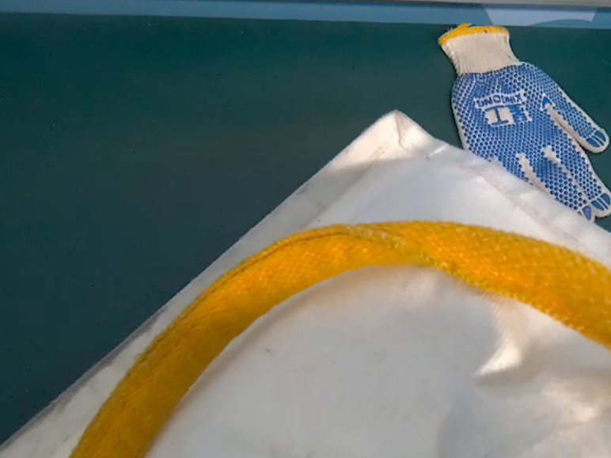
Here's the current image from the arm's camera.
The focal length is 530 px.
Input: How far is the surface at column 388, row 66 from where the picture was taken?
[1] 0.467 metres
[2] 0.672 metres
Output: 1
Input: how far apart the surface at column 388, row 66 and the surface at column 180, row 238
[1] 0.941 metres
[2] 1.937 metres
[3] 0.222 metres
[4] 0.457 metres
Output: 3
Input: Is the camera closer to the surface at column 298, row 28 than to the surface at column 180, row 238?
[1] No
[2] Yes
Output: 1
